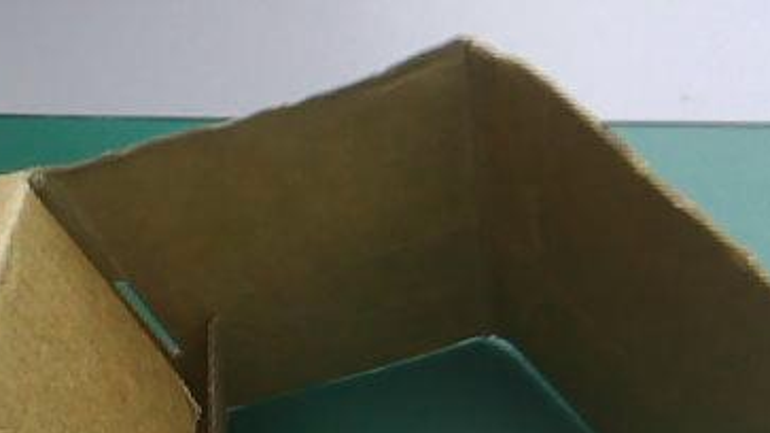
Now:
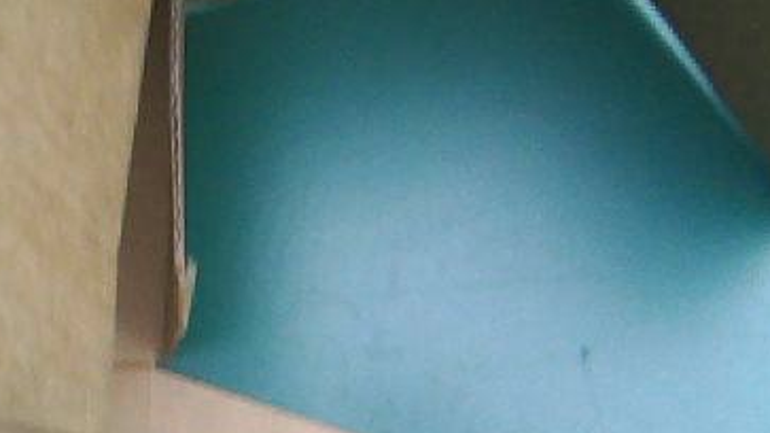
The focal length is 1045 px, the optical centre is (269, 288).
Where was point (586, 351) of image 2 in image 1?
out of view
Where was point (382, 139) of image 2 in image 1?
out of view
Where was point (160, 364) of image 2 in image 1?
out of view
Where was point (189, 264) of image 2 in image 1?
out of view
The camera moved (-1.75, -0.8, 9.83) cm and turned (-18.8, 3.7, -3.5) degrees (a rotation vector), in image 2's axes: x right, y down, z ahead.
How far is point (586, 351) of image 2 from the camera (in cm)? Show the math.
Match in image 1: out of view, so can't triangulate
Depth ≈ 25.8 cm
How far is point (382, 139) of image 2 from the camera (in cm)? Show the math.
Match in image 1: out of view, so can't triangulate
Depth ≈ 27.3 cm
